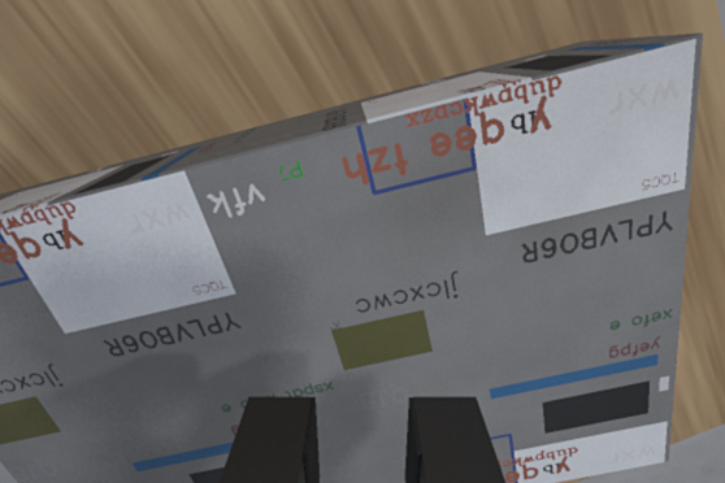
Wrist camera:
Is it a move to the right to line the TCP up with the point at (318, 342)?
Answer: No
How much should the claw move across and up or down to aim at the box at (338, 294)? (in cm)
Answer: Left 0.7 cm, up 1.3 cm
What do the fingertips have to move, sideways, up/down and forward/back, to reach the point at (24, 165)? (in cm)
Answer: Left 13.3 cm, up 4.1 cm, forward 9.8 cm
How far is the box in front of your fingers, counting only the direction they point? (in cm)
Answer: 4.3 cm
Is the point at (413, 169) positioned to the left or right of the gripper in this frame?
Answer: Right
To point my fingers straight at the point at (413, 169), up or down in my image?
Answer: Up
